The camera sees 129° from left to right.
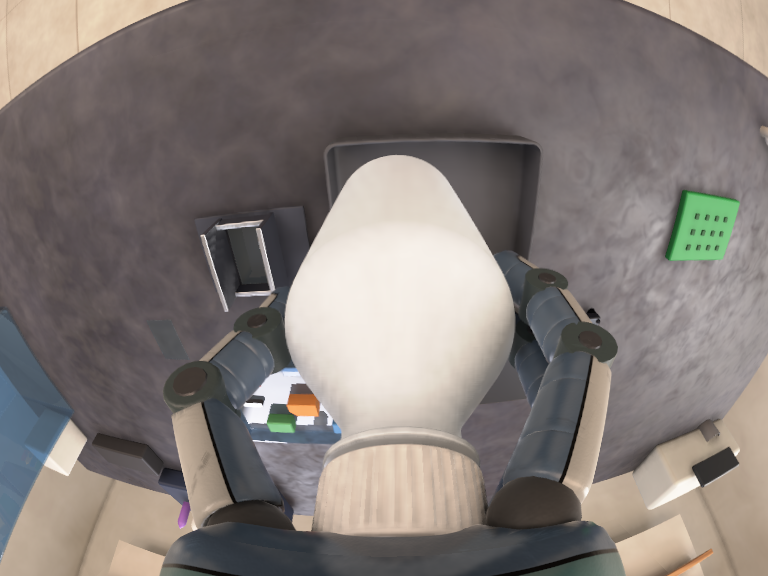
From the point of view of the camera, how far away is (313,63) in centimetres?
24.3

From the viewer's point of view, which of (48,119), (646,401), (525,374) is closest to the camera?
(525,374)

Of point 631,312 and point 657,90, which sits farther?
point 631,312

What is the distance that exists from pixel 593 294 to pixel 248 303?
417 mm

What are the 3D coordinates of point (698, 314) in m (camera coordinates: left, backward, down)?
(-0.525, -0.399, 0.044)

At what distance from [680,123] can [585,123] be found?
0.471 feet

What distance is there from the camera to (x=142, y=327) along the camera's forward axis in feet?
1.282

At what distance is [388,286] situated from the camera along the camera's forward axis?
74 millimetres

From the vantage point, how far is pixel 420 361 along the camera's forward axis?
2.68 inches

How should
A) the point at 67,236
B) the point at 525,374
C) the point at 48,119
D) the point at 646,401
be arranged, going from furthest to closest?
the point at 646,401
the point at 67,236
the point at 48,119
the point at 525,374

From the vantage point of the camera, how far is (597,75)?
0.783 feet

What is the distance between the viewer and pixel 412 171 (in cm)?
14.1

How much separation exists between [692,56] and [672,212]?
0.647 ft

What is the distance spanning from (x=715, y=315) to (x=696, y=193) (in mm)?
289

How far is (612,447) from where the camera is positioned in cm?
59.7

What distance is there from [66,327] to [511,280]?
64.5 cm

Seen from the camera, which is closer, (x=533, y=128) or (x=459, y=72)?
(x=459, y=72)

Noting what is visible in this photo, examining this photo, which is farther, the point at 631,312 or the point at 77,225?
the point at 631,312

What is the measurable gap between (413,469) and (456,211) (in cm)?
8.3

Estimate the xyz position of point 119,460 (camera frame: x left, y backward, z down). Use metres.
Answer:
(0.614, -0.554, 0.400)

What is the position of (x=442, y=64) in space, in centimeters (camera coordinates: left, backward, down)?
(-5.0, -24.5, -19.0)

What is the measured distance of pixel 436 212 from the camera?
9.5 centimetres

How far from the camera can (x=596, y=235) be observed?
33.0 cm
